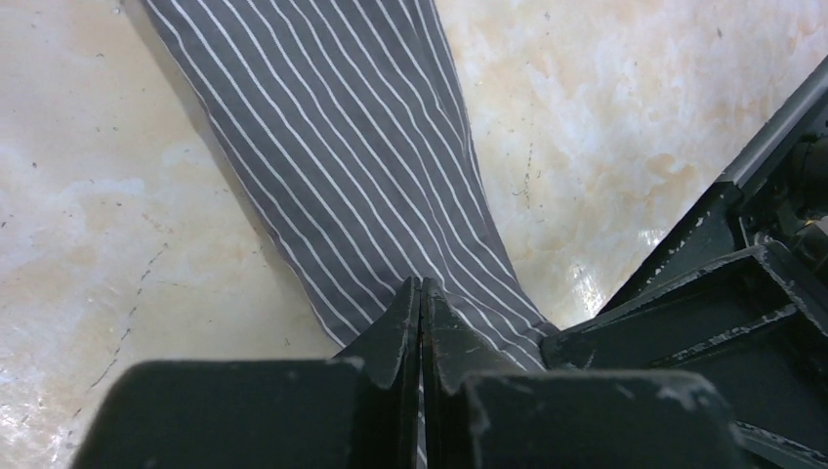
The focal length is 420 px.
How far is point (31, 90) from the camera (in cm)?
11.8
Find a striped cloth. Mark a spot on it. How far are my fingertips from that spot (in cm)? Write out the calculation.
Where the fingertips would meet: at (420, 289), depth ≈ 14.9 cm
Striped cloth: at (320, 75), depth ≈ 15.7 cm
Forward = object depth − fingertip depth = 15.7 − 14.9 = 0.8 cm
Right of the fingertips ≈ -3.7 cm
Down from the fingertips ≈ -7.9 cm
Distance = √(forward² + right² + down²) = √(0.8² + (-3.7)² + (-7.9)²) = 8.8 cm
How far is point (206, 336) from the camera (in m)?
0.145
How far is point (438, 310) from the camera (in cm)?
11.1
